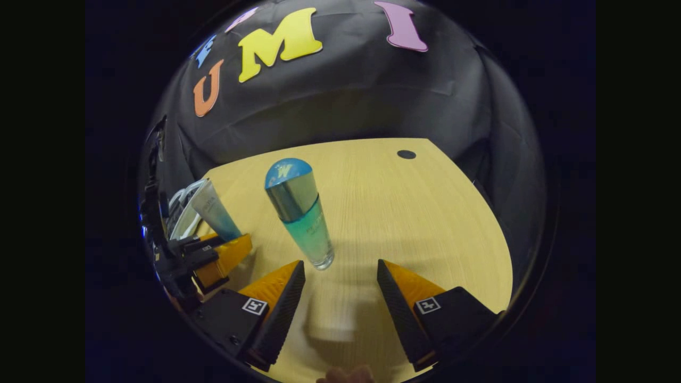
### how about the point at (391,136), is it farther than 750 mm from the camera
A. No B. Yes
A. No

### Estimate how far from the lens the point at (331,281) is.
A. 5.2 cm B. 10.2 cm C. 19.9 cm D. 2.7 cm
C. 19.9 cm

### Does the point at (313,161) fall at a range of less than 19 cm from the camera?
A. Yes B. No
B. No

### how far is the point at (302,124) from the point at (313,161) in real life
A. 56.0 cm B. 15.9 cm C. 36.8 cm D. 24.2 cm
D. 24.2 cm

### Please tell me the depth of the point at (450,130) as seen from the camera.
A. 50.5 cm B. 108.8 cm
A. 50.5 cm

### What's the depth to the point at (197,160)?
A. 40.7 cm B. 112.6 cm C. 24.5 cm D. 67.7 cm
D. 67.7 cm

